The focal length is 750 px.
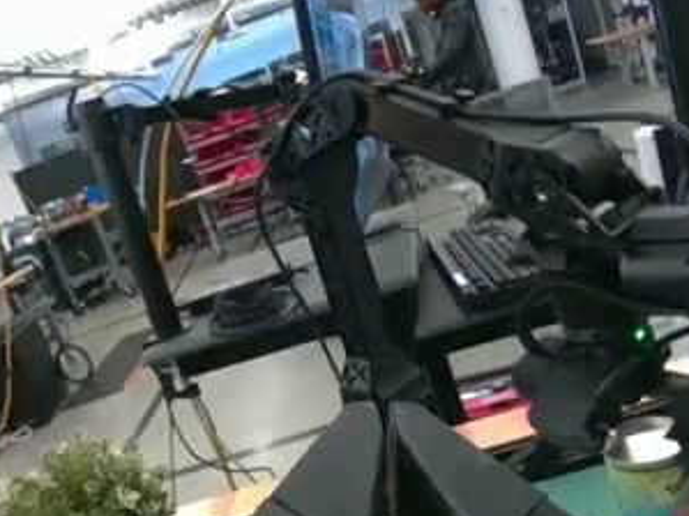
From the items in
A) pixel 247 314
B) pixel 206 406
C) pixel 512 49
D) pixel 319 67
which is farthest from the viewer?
pixel 512 49

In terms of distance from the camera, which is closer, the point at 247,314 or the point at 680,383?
the point at 680,383

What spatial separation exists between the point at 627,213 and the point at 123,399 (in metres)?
4.06

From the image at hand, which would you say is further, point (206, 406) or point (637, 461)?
point (206, 406)

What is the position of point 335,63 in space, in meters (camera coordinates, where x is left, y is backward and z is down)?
(0.015, -1.105, -0.282)

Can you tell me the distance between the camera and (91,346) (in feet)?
17.22

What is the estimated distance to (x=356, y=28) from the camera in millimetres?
1303

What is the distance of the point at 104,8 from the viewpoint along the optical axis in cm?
461.3

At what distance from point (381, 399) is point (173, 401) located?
704 millimetres

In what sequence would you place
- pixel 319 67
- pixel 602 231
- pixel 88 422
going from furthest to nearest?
pixel 88 422 > pixel 319 67 > pixel 602 231

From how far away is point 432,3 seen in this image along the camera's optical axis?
190.76 inches

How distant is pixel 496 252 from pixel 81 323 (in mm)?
4888

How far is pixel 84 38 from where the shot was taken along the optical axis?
459.9 cm

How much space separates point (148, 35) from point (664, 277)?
184.95 inches

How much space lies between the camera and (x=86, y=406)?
429.8 centimetres

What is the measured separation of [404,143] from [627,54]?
5.11 meters

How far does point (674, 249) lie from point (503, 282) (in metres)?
0.65

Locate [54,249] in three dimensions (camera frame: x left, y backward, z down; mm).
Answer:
(2054, -5206, -55)

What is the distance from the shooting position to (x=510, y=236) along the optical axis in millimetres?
1340

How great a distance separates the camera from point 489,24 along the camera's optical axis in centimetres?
497.0

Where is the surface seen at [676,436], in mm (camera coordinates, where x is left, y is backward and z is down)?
(-227, -511, 123)

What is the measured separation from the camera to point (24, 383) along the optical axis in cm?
444.0

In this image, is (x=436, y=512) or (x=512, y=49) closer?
(x=436, y=512)
